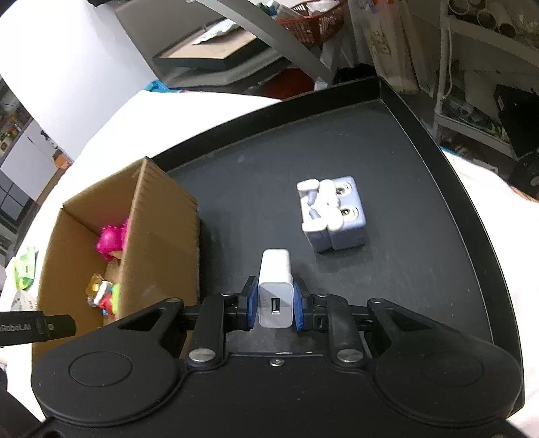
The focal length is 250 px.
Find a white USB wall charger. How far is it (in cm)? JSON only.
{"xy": [275, 290], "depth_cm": 12.0}
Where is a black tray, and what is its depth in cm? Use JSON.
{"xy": [421, 168], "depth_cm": 20.5}
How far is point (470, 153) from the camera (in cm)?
52.7
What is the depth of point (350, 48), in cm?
60.8
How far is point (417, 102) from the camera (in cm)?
54.9
